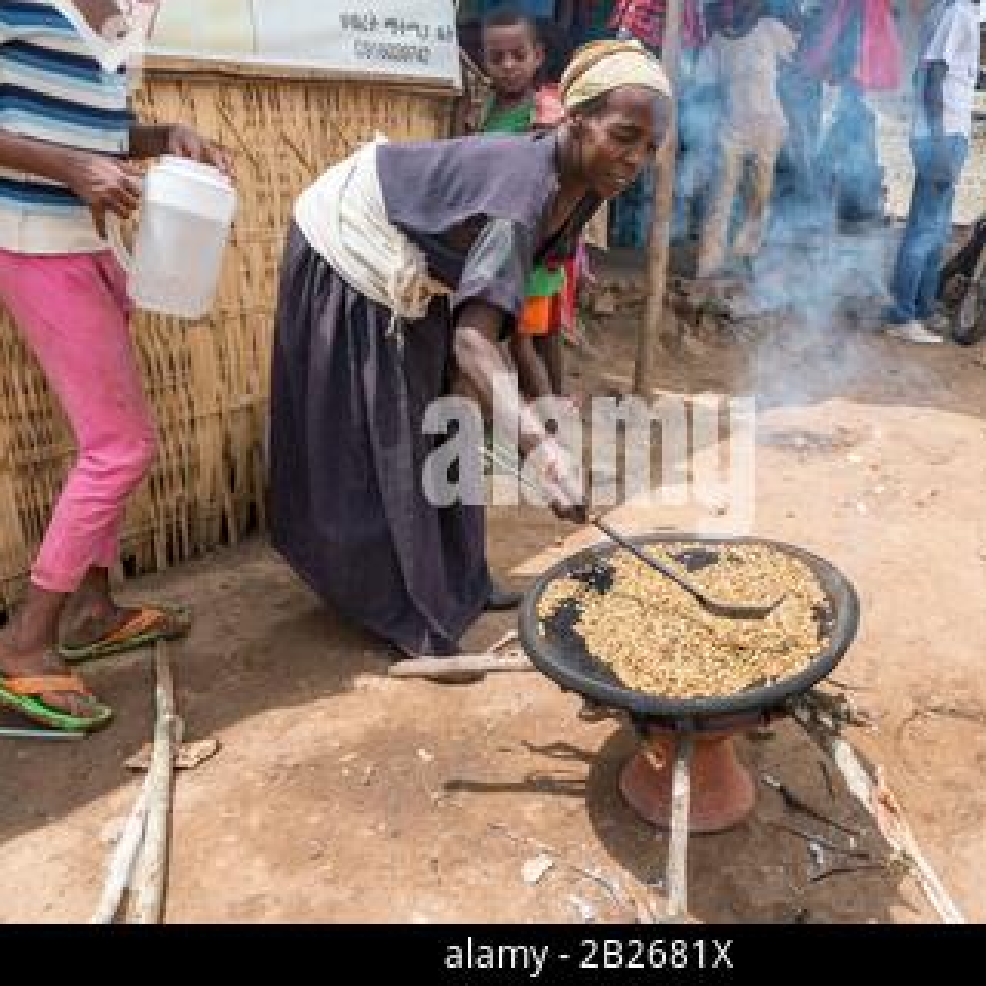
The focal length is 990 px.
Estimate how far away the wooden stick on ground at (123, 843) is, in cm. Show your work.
Edges: (149, 778), (102, 924)
Real size ≈ 32.5 cm
Size in the image = √((149 - 102)² + (924 - 778)²) = 153 px
Depth = focal length · real size / size in the image = 990 · 32.5 / 153 = 210.3 cm
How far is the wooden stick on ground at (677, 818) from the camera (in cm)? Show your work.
Edges: (680, 739), (676, 921)
Real size ≈ 36.0 cm
Size in the image = √((680 - 676)² + (921 - 739)²) = 182 px
Depth = focal length · real size / size in the image = 990 · 36.0 / 182 = 195.8 cm
